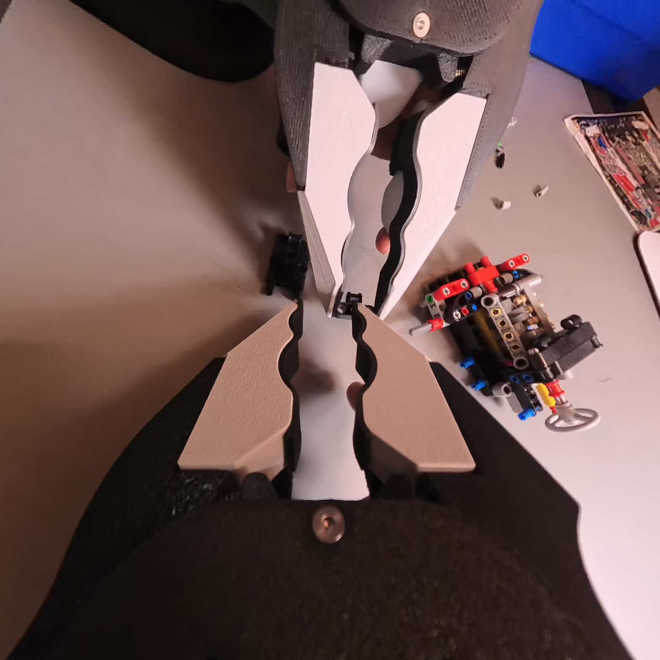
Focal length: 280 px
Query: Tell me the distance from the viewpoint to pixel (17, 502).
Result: 112 millimetres
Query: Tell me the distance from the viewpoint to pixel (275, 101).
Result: 210 millimetres
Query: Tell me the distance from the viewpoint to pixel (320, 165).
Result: 110 millimetres
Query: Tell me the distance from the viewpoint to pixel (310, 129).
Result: 104 millimetres
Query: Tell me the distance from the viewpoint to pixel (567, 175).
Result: 295 millimetres
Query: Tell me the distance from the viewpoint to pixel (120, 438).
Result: 127 millimetres
